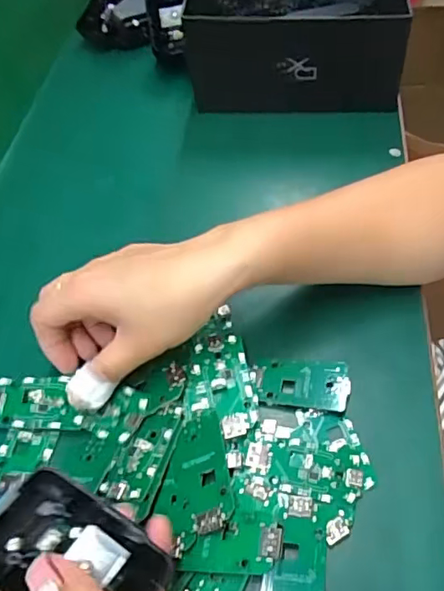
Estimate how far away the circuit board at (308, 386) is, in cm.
32.1
